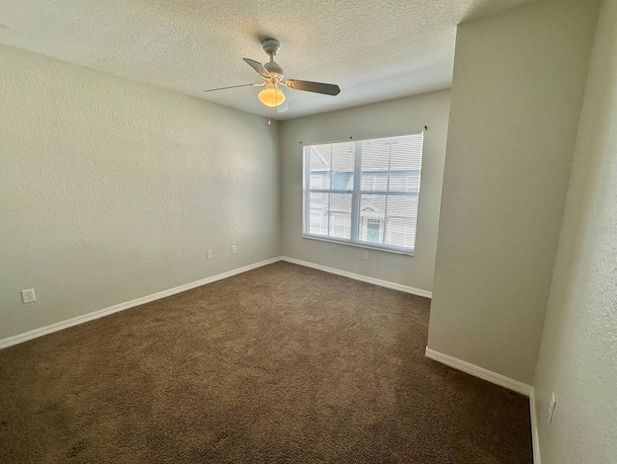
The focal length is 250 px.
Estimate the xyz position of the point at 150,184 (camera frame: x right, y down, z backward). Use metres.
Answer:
(-1.78, -0.53, -2.82)

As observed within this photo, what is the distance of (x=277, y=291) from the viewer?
327 centimetres

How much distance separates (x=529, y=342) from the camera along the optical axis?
1643mm

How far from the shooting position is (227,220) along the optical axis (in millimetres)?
3679

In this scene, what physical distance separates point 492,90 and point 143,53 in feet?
8.54

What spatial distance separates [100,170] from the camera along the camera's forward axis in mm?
2451

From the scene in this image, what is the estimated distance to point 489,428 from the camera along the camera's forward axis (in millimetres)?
1452

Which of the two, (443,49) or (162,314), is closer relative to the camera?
(443,49)

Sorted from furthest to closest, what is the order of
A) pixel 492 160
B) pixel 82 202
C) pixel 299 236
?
pixel 299 236 → pixel 82 202 → pixel 492 160

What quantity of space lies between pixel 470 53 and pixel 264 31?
138cm

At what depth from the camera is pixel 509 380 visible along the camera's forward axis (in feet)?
5.69

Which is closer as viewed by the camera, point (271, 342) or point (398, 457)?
point (398, 457)

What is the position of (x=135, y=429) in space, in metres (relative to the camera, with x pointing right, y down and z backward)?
(-0.97, 1.09, -1.41)

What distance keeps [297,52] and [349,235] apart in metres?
2.45

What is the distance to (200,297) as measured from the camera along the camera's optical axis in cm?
307

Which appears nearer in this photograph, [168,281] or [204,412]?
[204,412]

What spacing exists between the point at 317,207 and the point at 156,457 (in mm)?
3378

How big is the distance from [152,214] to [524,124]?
11.1ft

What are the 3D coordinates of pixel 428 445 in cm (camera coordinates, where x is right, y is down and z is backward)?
(63, 112, -136)

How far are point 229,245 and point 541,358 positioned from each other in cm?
344

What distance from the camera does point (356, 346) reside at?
85.7 inches

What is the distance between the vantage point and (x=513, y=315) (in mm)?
1672

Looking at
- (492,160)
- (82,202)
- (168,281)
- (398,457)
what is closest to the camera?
(398,457)
